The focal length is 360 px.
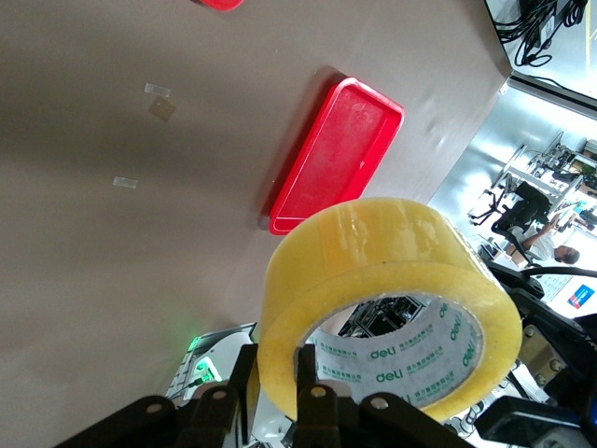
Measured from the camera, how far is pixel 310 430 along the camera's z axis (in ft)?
0.301

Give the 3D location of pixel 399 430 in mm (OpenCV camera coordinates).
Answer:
(26, 54, 96)

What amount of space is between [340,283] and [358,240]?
1.9 centimetres

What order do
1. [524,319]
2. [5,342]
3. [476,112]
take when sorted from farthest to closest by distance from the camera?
[476,112] > [5,342] > [524,319]

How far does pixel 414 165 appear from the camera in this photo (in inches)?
42.07

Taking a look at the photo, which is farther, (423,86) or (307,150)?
(423,86)

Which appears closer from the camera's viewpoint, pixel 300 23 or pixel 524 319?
pixel 524 319

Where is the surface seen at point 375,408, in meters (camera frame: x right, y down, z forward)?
(0.022, 0.053, 0.106)

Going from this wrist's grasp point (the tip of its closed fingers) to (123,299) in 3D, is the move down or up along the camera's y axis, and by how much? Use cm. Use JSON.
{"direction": "down", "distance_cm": 5.8}

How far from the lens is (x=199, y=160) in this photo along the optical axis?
0.550m

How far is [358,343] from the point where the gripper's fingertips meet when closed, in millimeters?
63

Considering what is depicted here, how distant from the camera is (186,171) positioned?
0.546 meters

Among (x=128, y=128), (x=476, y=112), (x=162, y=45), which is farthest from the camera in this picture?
(x=476, y=112)

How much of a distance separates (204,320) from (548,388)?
2.269 feet

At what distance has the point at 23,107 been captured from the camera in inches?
14.47

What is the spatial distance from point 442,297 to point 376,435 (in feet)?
0.177

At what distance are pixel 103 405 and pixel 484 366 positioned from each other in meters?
0.833

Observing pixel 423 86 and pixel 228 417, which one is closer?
pixel 228 417

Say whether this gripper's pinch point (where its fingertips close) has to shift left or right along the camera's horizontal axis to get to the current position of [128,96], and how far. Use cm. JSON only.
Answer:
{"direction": "left", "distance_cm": 19.6}

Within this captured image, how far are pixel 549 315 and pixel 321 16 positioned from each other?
498 mm

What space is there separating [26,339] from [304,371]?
22.80 inches

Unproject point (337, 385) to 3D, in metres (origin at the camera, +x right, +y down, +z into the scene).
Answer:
(0.014, 0.064, 0.146)

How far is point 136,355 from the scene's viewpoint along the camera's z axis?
28.44 inches

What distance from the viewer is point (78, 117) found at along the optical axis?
0.405 metres

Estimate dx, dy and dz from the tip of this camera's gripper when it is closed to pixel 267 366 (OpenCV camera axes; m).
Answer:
(-0.004, -0.006, -0.018)

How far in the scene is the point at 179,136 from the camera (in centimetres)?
50.5

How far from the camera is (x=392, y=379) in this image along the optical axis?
188mm
